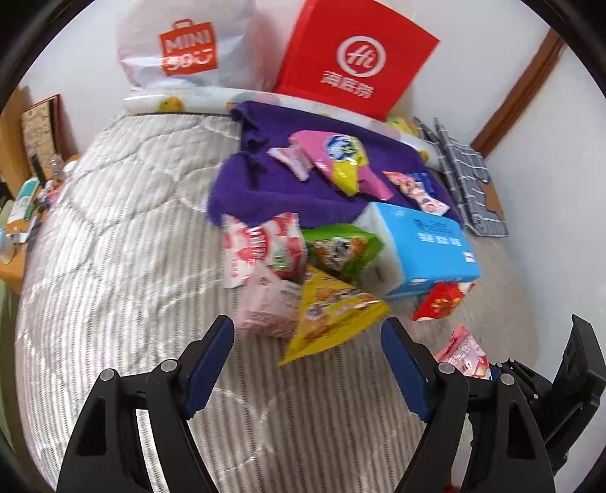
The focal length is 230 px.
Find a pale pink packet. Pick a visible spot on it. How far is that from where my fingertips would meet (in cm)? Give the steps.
Where the fingertips would meet: at (307, 319), depth ≈ 13.1 cm
Pale pink packet: at (268, 305), depth ≈ 16.6 cm
Forward = object depth - fingertip depth = 16.6 - 13.1 = 3.5 cm
Right of the fingertips ≈ -2.8 cm
Down from the fingertips ≈ 0.0 cm
Total distance = √(forward² + right² + down²) = √(3.5² + (-2.8)² + 0.0²) = 4.5 cm
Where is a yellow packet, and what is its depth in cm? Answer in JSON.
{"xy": [335, 310], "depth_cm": 13.7}
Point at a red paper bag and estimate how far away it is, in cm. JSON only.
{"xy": [331, 71], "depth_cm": 30.9}
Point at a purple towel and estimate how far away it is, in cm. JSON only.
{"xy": [251, 190], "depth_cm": 19.2}
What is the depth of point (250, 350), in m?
0.161
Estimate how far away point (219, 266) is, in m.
0.188
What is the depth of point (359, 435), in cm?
15.0
